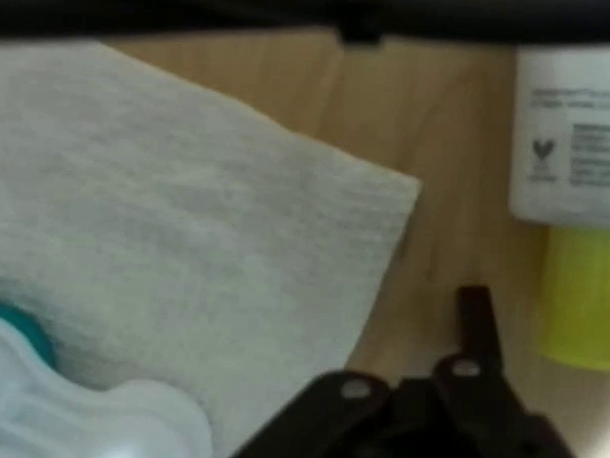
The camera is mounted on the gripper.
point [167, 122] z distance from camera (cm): 16.1
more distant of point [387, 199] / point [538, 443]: point [387, 199]
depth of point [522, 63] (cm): 14.5
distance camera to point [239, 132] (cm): 16.0
